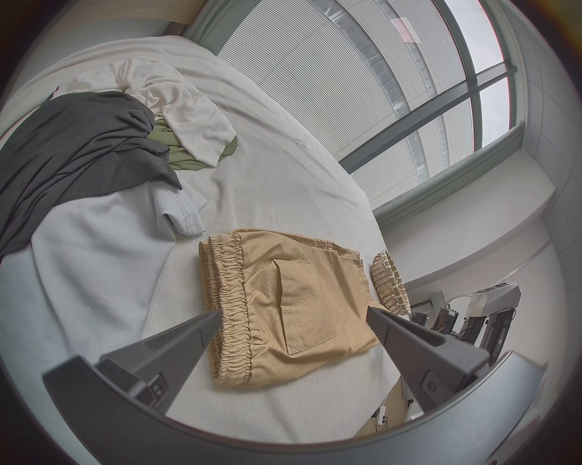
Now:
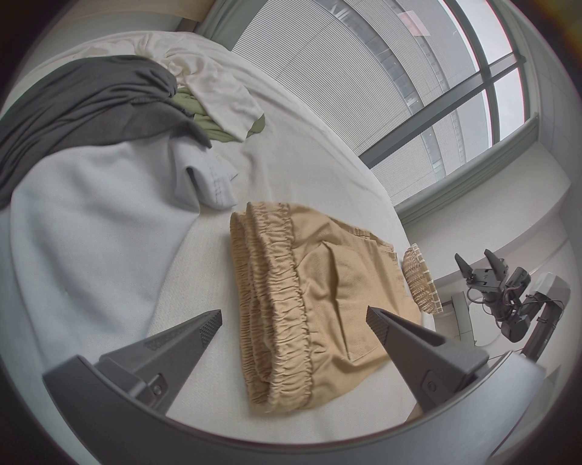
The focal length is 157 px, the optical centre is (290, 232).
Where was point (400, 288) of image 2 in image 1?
[364, 292]
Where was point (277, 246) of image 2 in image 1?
[228, 269]
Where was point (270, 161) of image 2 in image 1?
[238, 184]
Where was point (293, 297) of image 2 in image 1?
[238, 305]
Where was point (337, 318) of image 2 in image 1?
[280, 320]
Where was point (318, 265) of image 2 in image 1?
[265, 280]
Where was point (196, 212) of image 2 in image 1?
[173, 242]
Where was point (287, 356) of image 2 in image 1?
[231, 344]
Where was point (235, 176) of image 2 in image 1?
[203, 206]
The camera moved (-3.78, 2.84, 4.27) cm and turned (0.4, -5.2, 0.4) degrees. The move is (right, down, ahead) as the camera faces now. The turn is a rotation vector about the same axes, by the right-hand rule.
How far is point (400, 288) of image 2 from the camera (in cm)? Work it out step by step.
In image 1: (364, 292)
Lens distortion: too large to triangulate
Estimated depth ≈ 36.1 cm
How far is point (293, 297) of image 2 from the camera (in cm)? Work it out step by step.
In image 1: (238, 305)
Lens distortion: too large to triangulate
Estimated depth ≈ 9.9 cm
